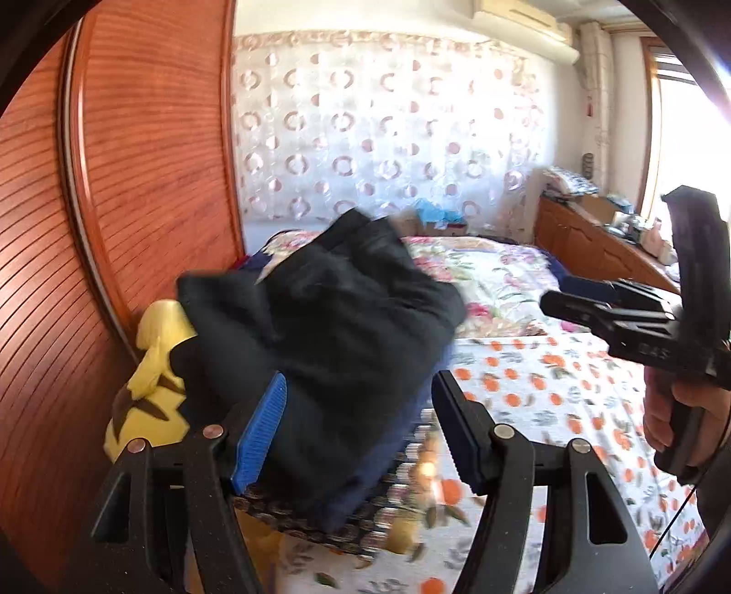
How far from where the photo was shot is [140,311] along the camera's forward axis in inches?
19.57

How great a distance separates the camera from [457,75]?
1.280 m

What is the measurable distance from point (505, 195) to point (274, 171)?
5.341 feet

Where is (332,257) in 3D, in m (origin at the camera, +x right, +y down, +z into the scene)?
(-0.021, -0.041, 0.228)

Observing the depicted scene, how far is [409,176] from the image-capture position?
1748mm

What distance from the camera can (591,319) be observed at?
155mm

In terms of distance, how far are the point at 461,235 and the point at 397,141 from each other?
2.469 ft

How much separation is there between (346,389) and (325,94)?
6.142 feet

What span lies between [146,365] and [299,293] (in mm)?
314

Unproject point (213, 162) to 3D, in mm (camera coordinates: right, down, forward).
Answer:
(-488, -485, 767)

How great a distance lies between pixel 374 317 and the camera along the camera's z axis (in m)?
0.179

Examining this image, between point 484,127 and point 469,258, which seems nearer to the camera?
point 469,258

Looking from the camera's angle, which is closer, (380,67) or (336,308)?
(336,308)

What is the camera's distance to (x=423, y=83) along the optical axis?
1.343 metres

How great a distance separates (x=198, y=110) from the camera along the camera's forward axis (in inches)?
23.52

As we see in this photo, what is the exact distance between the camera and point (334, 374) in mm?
155

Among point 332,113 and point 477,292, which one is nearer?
point 477,292

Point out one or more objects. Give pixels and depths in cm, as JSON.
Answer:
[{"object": "yellow plush toy", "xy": [151, 389], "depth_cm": 31.1}, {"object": "black garment", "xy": [329, 329], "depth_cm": 17.4}]
